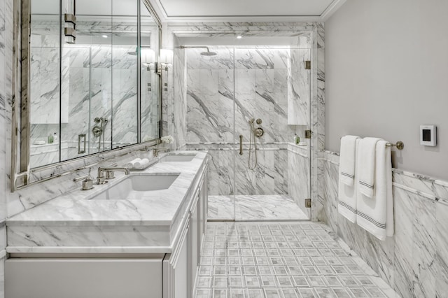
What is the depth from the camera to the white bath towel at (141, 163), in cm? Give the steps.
Edges: (133, 167), (149, 159)
True size across the view ~ 11.6 cm
Apparent size = sqrt((149 - 133)**2 + (167 - 159)**2) = 18 px
Focal length ~ 280 px
Distance from the camera = focal length * true size / apparent size = 280 * 11.6 / 18 = 180.4 cm
